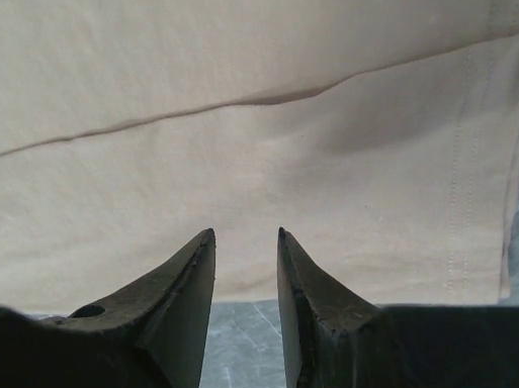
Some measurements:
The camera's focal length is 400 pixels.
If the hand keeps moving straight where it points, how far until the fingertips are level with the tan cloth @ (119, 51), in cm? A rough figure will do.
7 cm
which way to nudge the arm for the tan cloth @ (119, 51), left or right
left
